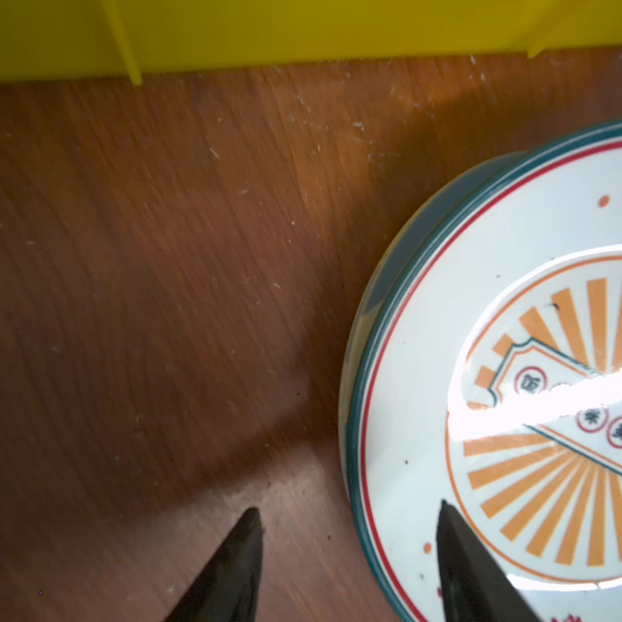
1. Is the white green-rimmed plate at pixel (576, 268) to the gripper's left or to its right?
right
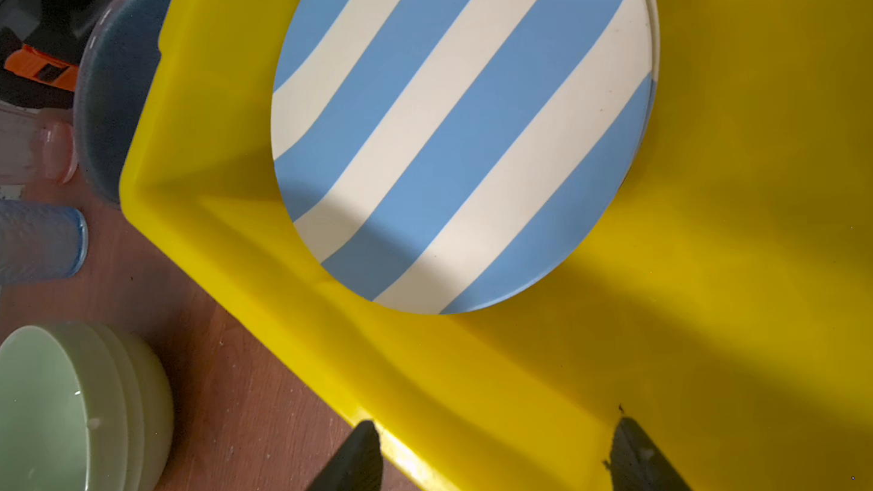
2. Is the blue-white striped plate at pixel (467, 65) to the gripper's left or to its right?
left
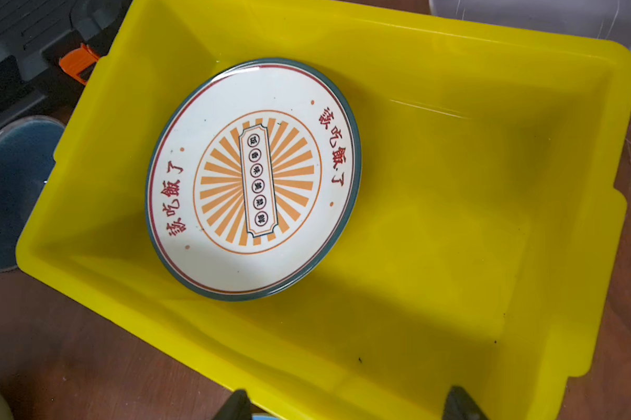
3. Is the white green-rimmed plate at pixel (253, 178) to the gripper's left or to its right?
left
